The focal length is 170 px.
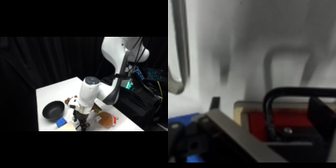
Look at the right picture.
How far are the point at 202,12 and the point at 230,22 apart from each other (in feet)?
0.083

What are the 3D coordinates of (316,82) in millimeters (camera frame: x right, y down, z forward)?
(71, -2, 195)

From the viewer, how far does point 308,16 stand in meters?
0.151

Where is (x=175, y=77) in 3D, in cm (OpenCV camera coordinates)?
(-8.5, -0.7, 17.5)

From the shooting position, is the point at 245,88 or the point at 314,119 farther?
the point at 245,88

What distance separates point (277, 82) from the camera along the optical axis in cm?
19.1

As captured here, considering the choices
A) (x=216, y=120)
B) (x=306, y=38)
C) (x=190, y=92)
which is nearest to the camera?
(x=216, y=120)

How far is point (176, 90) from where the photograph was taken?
0.560 ft

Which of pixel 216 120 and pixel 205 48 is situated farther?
pixel 205 48

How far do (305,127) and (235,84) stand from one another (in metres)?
0.087

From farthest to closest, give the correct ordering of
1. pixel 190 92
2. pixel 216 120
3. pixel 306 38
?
pixel 190 92 > pixel 306 38 > pixel 216 120

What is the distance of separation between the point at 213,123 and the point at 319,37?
5.01 inches

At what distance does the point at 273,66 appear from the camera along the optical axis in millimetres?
178

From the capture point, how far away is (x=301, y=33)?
0.160 metres

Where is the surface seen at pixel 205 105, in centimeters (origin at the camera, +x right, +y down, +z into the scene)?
(-5.9, 2.8, 20.3)

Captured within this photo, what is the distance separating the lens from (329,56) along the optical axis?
0.177 meters

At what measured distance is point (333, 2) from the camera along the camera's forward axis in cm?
14.6

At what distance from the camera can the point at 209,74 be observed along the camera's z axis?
0.177 m

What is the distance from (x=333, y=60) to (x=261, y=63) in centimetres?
7.3

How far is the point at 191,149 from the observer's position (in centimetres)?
10.0

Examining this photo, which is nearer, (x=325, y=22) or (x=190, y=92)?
(x=325, y=22)

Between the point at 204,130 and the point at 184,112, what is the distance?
124 millimetres

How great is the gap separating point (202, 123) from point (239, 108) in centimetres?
10.0
